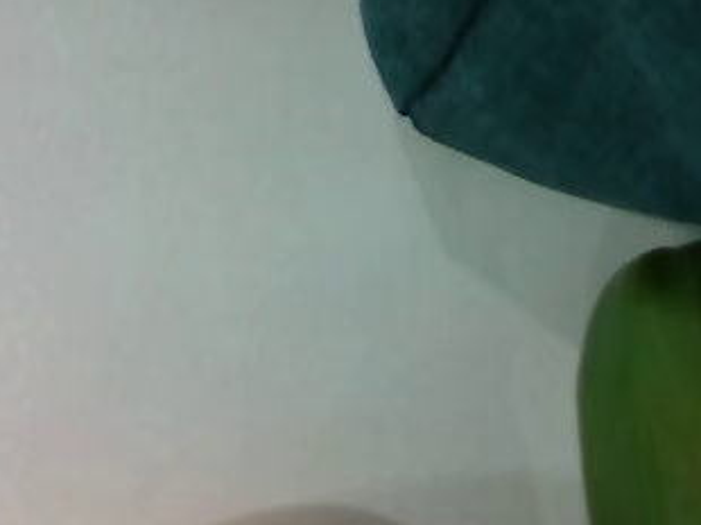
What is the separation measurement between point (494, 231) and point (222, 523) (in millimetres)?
61

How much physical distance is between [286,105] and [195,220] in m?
0.023

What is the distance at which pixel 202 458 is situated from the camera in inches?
8.34

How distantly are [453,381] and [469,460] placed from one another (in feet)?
0.041

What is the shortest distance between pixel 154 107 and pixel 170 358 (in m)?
0.039

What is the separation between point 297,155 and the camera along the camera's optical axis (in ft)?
0.715

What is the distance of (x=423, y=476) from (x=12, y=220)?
74 mm

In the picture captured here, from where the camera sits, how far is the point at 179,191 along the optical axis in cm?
21.7

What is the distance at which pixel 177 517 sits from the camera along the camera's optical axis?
211mm

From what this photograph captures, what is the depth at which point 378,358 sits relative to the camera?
0.703 ft

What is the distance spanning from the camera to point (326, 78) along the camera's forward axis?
22.0 centimetres

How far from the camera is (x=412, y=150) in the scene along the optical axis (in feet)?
0.718

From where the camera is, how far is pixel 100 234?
21.6 cm

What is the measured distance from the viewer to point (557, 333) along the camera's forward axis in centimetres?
21.5

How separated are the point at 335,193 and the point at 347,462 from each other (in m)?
0.042

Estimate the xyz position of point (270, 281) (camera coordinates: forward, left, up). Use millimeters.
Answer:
(216, 12, -3)

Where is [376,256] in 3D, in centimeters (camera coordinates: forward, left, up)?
(21.6, -0.4, 0.1)

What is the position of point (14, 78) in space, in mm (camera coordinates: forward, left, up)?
(218, 51, 29)
